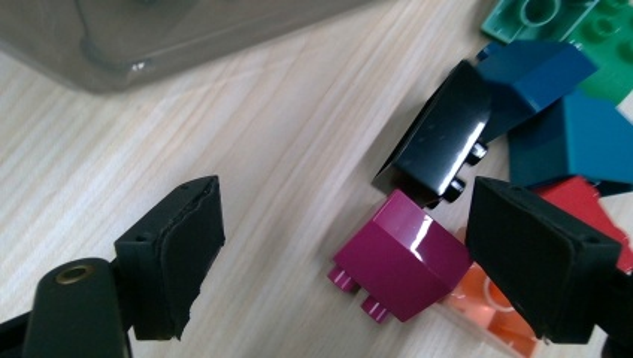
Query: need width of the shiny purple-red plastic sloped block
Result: 1.3 in
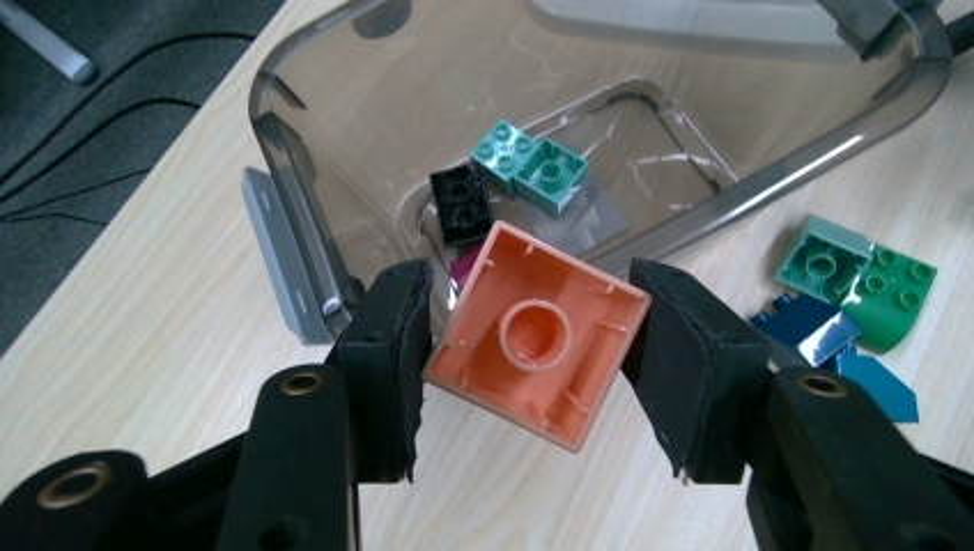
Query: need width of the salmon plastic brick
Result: 1.2 in
